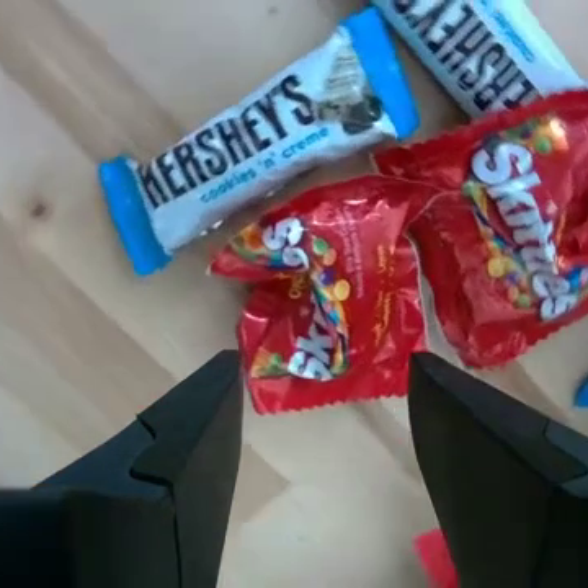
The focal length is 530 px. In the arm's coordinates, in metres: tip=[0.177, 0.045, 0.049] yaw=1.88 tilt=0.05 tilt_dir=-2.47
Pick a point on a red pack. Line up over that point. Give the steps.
Red pack: at (332, 319)
Where the gripper would land: (329, 315)
Offset right in the image ≈ 0.001 m
Offset up in the image ≈ -0.001 m
Image right, in the arm's axes = (cos(yaw), sin(yaw)) = (cos(1.88), sin(1.88)) = (-0.304, 0.953)
Image up, in the arm's axes = (-sin(yaw), cos(yaw)) = (-0.953, -0.304)
Move = offset right × image right + offset up × image up = 0.001 × (-0.304, 0.953) + (-0.001) × (-0.953, -0.304) = (0.001, 0.001) m
New position = tip + move = (0.177, 0.045) + (0.001, 0.001) = (0.178, 0.046) m
Length of the move = √(0.001² + 0.001²) = 0.001 m
Already lined up (within 0.02 m)? 0.001 < 0.02, so yes
